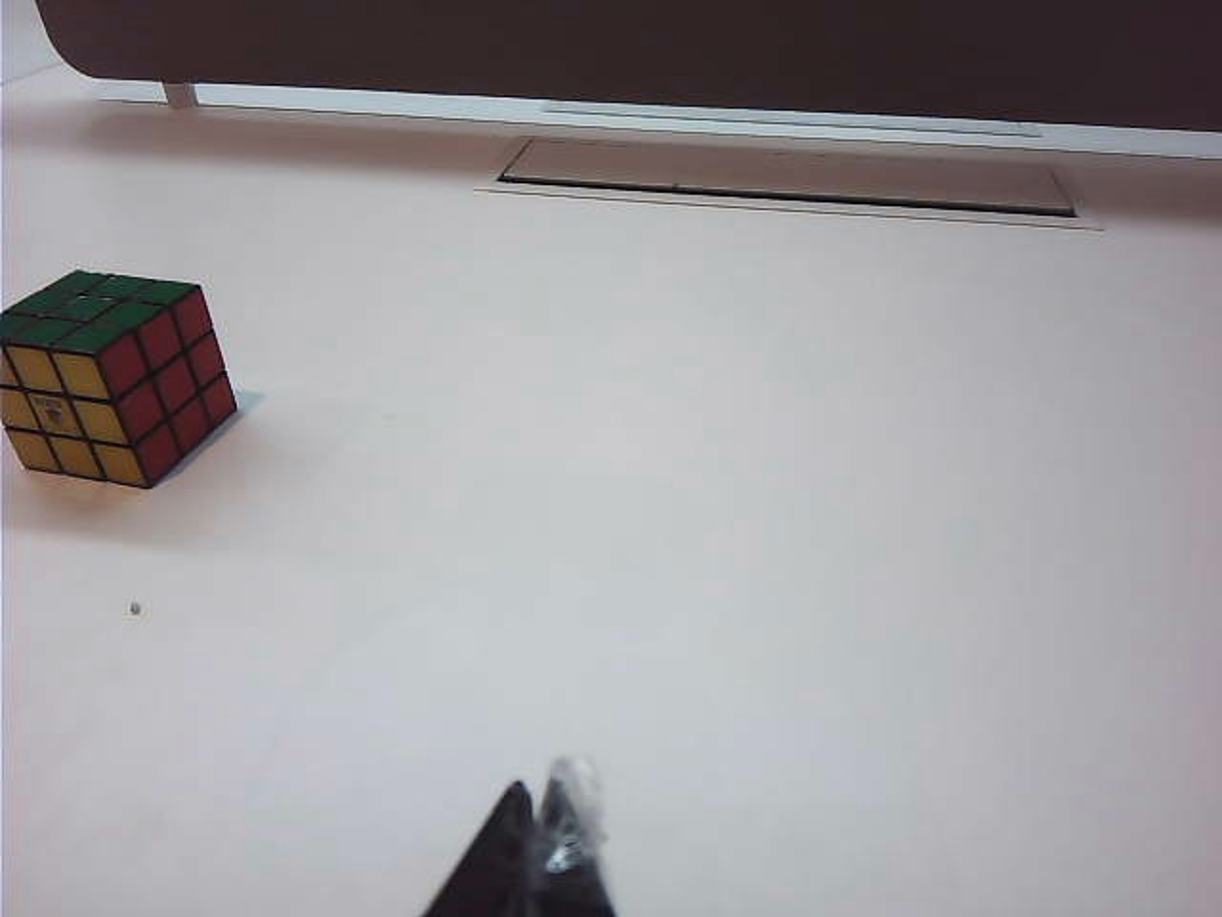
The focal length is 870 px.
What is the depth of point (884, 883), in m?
0.207
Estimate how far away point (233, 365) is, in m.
0.399
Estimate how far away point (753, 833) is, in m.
0.217
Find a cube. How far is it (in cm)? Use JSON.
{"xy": [117, 386], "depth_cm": 30.4}
